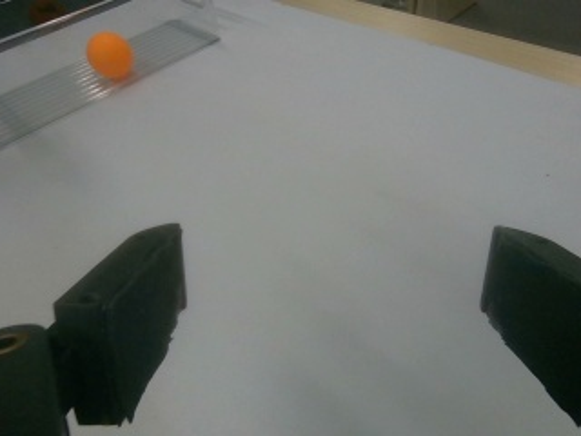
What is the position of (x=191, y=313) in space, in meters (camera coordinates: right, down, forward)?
(-0.053, 0.051, 0.213)

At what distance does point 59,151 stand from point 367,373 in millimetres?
293

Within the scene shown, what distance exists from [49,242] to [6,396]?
23.9cm

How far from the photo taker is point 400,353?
18.8 centimetres

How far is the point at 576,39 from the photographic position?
1.61m

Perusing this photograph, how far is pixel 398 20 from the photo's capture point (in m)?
0.47

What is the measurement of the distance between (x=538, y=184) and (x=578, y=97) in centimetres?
11.4

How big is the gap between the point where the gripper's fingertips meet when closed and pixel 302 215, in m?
0.14

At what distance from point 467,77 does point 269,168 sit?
198mm

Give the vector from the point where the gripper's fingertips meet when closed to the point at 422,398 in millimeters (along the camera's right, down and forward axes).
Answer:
(48, 74, 61)

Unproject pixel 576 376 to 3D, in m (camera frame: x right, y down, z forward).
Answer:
(0.051, 0.028, 0.069)

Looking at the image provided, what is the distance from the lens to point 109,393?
0.215ft

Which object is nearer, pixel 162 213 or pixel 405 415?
pixel 405 415

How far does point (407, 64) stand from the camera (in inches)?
14.29

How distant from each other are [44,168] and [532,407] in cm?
35.1

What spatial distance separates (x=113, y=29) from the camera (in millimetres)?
434

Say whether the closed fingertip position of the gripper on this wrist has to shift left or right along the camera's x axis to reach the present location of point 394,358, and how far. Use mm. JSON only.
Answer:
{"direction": "right", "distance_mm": 39}

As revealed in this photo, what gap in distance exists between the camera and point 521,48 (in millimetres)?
402

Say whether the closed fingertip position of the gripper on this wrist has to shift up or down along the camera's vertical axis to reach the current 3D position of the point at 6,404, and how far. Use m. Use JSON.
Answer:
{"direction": "down", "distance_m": 0.016}

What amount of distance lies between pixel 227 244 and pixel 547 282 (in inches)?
7.45

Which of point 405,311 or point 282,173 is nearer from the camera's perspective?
point 405,311

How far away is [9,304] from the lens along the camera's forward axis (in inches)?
8.97

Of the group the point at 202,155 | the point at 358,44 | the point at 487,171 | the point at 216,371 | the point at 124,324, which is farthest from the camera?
the point at 358,44

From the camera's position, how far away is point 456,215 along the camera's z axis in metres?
0.24

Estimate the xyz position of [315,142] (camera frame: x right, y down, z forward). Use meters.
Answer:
(0.019, -0.057, 0.300)

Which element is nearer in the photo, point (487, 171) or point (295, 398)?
point (295, 398)

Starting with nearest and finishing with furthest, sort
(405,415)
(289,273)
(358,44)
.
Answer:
(405,415) < (289,273) < (358,44)
